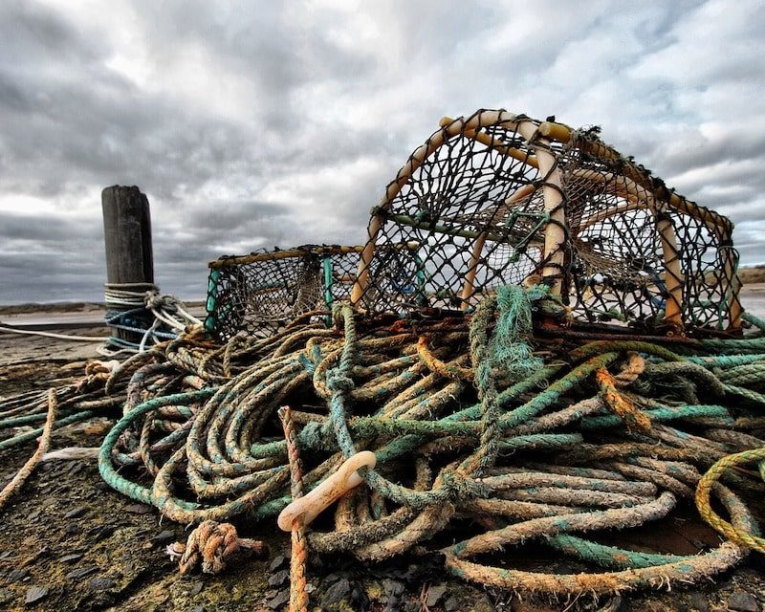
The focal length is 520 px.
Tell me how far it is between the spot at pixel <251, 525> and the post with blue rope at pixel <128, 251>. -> ~1617 mm.
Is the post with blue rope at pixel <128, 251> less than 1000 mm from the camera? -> No.
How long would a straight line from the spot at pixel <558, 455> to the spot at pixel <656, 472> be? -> ~169 mm.
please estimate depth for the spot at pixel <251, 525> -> ~939 mm.
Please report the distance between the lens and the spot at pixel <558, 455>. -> ~989 mm.
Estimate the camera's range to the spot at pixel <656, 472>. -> ~949 mm.
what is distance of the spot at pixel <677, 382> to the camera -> ~1083 mm.
